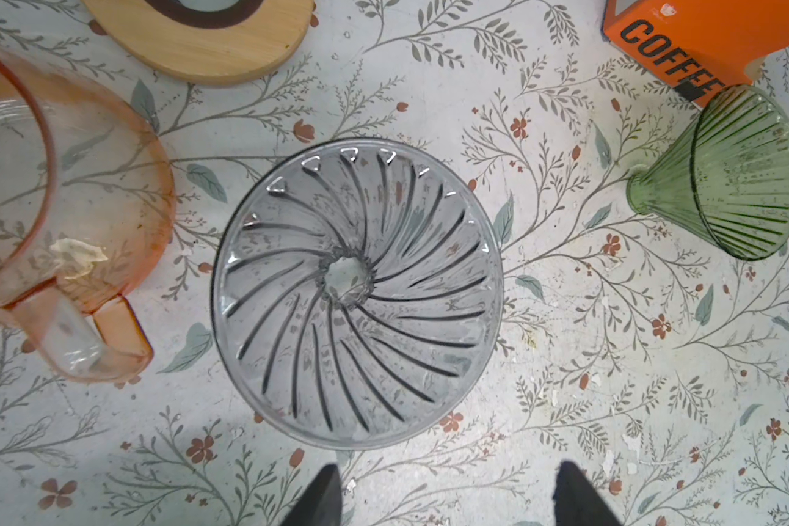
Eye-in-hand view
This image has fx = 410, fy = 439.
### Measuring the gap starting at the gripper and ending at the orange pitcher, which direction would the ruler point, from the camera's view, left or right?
left

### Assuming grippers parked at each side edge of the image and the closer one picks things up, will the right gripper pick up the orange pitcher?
no

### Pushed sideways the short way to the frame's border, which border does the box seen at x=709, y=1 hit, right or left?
right

